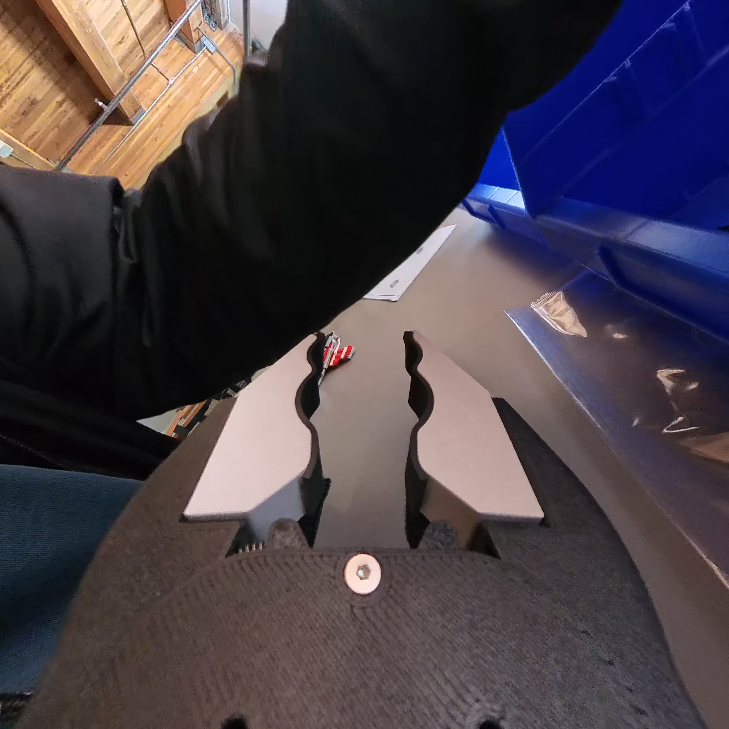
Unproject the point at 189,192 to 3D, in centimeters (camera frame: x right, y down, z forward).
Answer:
(-7.4, -7.3, 12.9)

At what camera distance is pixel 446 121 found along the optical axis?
9.6 cm

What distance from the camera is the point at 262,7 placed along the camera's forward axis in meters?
3.357

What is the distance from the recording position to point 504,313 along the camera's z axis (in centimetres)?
22.2

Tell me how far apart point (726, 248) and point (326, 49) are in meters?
0.130

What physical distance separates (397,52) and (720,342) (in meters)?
0.153

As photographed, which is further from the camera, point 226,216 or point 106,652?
point 226,216

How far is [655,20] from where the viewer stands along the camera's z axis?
130 mm

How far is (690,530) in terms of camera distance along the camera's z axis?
9.5 cm

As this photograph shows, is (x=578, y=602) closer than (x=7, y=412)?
Yes

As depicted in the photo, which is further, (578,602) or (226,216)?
(226,216)

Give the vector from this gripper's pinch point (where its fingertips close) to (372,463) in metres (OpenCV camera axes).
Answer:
(0.007, 0.090, 0.079)

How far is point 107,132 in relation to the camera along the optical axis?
3.773 m

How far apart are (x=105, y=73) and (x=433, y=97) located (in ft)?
15.687

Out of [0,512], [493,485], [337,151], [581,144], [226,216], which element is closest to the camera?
[493,485]

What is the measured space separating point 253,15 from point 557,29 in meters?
5.383

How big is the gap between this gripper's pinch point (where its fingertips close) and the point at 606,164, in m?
0.152

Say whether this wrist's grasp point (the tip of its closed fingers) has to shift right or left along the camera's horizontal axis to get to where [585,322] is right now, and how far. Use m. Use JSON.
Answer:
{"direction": "right", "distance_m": 0.122}

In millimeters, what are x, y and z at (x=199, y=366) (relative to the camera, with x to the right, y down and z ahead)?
(-105, 2, 194)

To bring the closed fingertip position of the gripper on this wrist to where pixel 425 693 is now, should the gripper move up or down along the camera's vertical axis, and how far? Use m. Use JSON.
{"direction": "down", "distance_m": 0.057}

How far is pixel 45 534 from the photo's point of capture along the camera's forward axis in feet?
0.610

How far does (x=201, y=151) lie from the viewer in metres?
0.123

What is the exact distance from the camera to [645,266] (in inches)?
4.20

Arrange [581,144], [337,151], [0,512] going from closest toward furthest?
1. [337,151]
2. [581,144]
3. [0,512]

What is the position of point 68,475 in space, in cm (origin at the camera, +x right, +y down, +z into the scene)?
(-19.7, 7.4, 20.4)

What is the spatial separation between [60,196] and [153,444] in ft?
0.544

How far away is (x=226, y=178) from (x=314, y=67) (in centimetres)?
5.2
